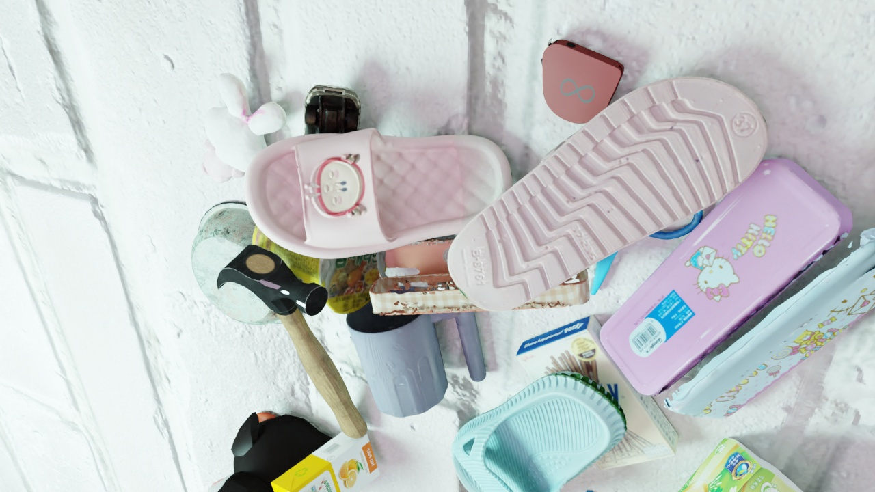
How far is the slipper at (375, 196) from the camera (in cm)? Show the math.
Edges: (245, 201), (511, 176)
Actual size across the line of sight ~ 22.0 cm
Size in pixels = sqrt((511 - 245)**2 + (201 - 176)**2) = 267 px
Focal length ~ 630 px
Depth = focal length * actual size / size in pixels = 630 * 22.0 / 267 = 51.9 cm
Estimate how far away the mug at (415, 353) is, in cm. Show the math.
Edges: (359, 359), (484, 359)
Actual size across the line of sight ~ 12.5 cm
Size in pixels = 484 - 359 = 125 px
Depth = focal length * actual size / size in pixels = 630 * 12.5 / 125 = 63.0 cm
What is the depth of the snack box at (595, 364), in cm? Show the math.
Edges: (550, 330), (644, 462)
Actual size across the line of sight ~ 15.2 cm
Size in pixels = sqrt((644 - 550)**2 + (462 - 330)**2) = 162 px
Depth = focal length * actual size / size in pixels = 630 * 15.2 / 162 = 59.1 cm
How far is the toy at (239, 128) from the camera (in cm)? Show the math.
Edges: (273, 101), (220, 182)
Actual size across the line of sight ~ 9.5 cm
Size in pixels = sqrt((273 - 220)**2 + (182 - 101)**2) = 97 px
Depth = focal length * actual size / size in pixels = 630 * 9.5 / 97 = 61.7 cm
